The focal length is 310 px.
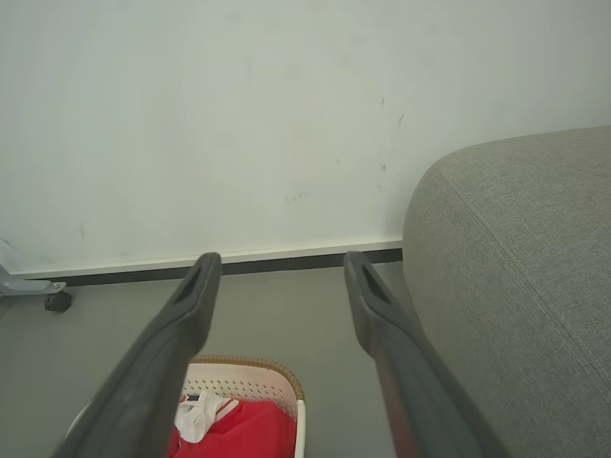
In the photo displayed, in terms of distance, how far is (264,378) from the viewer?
44.4 cm

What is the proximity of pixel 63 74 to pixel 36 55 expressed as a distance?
0.188ft

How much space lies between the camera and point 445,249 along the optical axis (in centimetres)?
39.1

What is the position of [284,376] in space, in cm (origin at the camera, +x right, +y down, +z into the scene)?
(-3.0, 20.9, 41.7)

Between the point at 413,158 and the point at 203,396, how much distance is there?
1.903ft

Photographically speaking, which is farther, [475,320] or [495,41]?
[495,41]

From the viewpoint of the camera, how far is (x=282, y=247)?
773 mm

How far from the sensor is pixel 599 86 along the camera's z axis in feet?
1.794

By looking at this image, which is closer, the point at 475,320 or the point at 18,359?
the point at 475,320

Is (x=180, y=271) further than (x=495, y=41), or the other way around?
(x=180, y=271)

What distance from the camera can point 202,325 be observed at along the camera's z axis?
85 millimetres

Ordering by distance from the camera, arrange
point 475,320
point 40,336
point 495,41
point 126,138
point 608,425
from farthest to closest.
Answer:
point 40,336
point 126,138
point 495,41
point 475,320
point 608,425

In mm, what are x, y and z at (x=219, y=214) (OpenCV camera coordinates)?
(-206, -36, 733)

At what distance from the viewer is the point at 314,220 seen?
728mm

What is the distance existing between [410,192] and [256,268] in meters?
0.424

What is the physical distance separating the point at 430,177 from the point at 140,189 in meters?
0.618

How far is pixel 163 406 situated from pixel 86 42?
72.3cm

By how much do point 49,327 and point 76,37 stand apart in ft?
2.284

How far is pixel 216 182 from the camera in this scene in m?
0.690

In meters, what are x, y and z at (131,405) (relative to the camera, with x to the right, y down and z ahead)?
(-0.034, 0.035, 0.056)

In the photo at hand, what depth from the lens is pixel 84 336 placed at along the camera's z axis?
716mm

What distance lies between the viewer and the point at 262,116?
611 millimetres

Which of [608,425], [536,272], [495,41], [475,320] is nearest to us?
[608,425]
